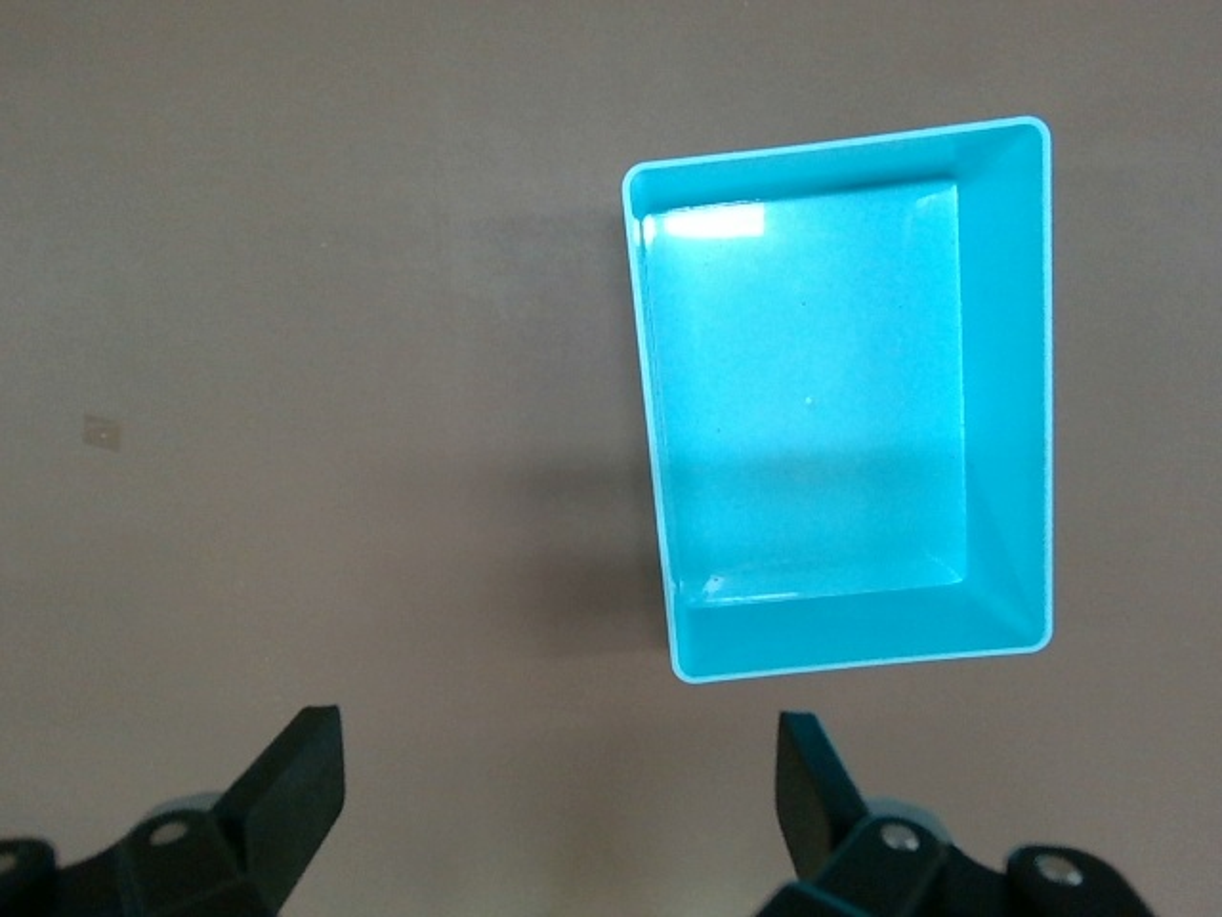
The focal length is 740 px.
how wide is the blue box, more than 7 inches? Reply YES or NO.

YES.

Depth reading at the blue box?

21 inches.

